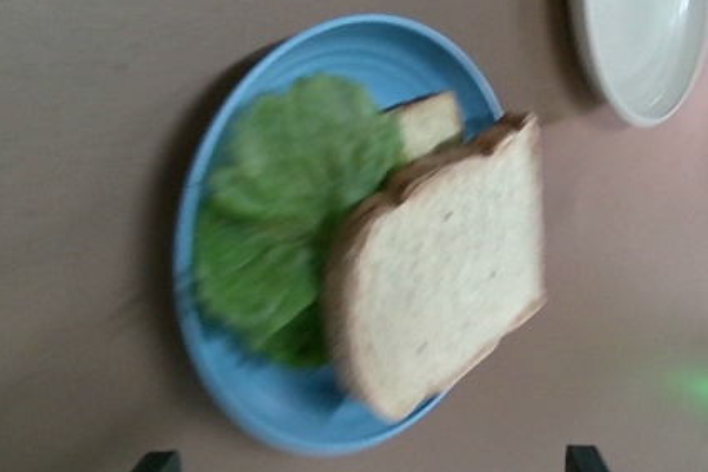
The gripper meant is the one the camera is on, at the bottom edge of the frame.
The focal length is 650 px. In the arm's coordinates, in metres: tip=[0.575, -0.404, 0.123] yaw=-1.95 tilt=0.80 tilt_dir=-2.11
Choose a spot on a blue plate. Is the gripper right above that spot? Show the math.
Blue plate: pixel (297, 410)
Going straight down, the gripper lands at: (151, 331)
Gap right in the picture: about 0.057 m
Gap up in the picture: about -0.052 m
Picture right, in the arm's axes = (cos(yaw), sin(yaw)) = (cos(-1.95), sin(-1.95)) = (-0.370, -0.929)
Picture up, in the arm's axes = (-sin(yaw), cos(yaw)) = (0.929, -0.370)
Move = gap right * picture right + gap up * picture up = 0.057 * (-0.370, -0.929) + (-0.052) * (0.929, -0.370) = (-0.069, -0.034) m
New position = tip + move = (0.575, -0.404) + (-0.069, -0.034) = (0.506, -0.438) m
Distance to move = sqrt((-0.069)^2 + (-0.034)^2) = 0.077 m
Lined up (within 0.02 m)? 0.077 >= 0.02, so no
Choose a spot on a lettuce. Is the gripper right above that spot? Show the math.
Lettuce: pixel (310, 148)
Going straight down, the gripper lands at: (151, 331)
Gap right in the picture: about 0.057 m
Gap up in the picture: about 0.069 m
Picture right, in the arm's axes = (cos(yaw), sin(yaw)) = (cos(-1.95), sin(-1.95)) = (-0.370, -0.929)
Picture up, in the arm's axes = (-sin(yaw), cos(yaw)) = (0.929, -0.370)
Move = gap right * picture right + gap up * picture up = 0.057 * (-0.370, -0.929) + 0.069 * (0.929, -0.370) = (0.043, -0.078) m
New position = tip + move = (0.575, -0.404) + (0.043, -0.078) = (0.618, -0.482) m
Distance to move = sqrt(0.043^2 + (-0.078)^2) = 0.089 m
Lined up (within 0.02 m)? 0.089 >= 0.02, so no
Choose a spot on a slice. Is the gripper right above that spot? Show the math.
Slice: pixel (434, 273)
Going straight down, the gripper lands at: (151, 331)
Gap right in the picture: about 0.105 m
Gap up in the picture: about 0.011 m
Picture right, in the arm's axes = (cos(yaw), sin(yaw)) = (cos(-1.95), sin(-1.95)) = (-0.370, -0.929)
Picture up, in the arm's axes = (-sin(yaw), cos(yaw)) = (0.929, -0.370)
Move = gap right * picture right + gap up * picture up = 0.105 * (-0.370, -0.929) + 0.011 * (0.929, -0.370) = (-0.029, -0.102) m
New position = tip + move = (0.575, -0.404) + (-0.029, -0.102) = (0.546, -0.506) m
Distance to move = sqrt((-0.029)^2 + (-0.102)^2) = 0.106 m
Lined up (within 0.02 m)? 0.106 >= 0.02, so no
